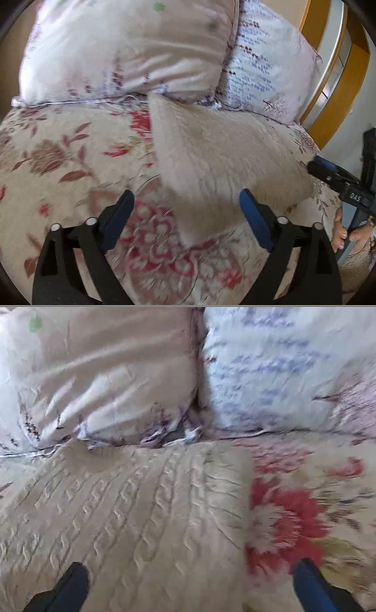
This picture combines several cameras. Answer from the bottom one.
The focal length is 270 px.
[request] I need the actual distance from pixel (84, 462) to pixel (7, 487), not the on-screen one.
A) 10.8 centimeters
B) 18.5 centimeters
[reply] B
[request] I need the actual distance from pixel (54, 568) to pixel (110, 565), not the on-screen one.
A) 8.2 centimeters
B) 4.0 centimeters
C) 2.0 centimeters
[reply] B
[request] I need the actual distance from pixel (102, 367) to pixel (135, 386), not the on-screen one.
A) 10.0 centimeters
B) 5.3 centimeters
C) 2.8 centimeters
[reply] B
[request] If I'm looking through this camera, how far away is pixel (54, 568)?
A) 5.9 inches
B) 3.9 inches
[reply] A
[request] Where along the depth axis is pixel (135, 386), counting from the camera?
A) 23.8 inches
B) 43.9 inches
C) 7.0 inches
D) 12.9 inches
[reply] D
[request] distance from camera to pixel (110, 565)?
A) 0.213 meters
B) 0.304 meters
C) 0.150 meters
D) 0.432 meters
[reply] C
